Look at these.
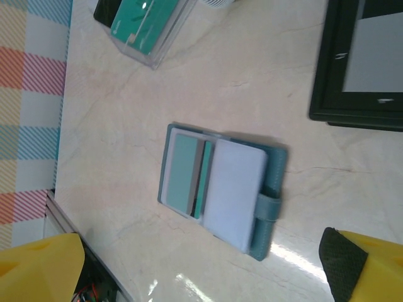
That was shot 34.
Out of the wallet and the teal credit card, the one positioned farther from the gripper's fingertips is the teal credit card.
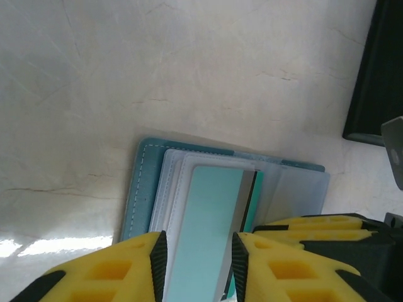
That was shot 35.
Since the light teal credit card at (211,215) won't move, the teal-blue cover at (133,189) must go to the right in the image to meet it.
